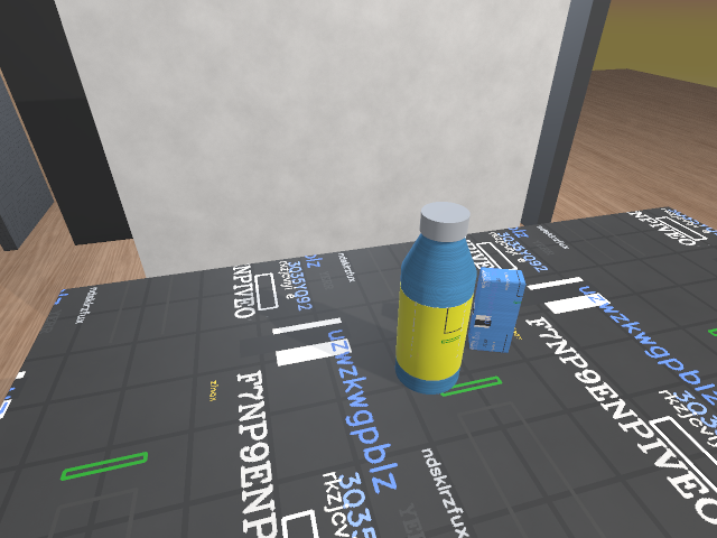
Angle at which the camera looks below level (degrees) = 34
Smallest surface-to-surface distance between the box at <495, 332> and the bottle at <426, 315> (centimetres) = 1.9
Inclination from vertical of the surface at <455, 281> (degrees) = 24
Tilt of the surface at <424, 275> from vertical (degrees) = 24
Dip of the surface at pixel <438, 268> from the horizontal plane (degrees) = 66
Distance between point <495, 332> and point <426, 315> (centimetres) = 9.5
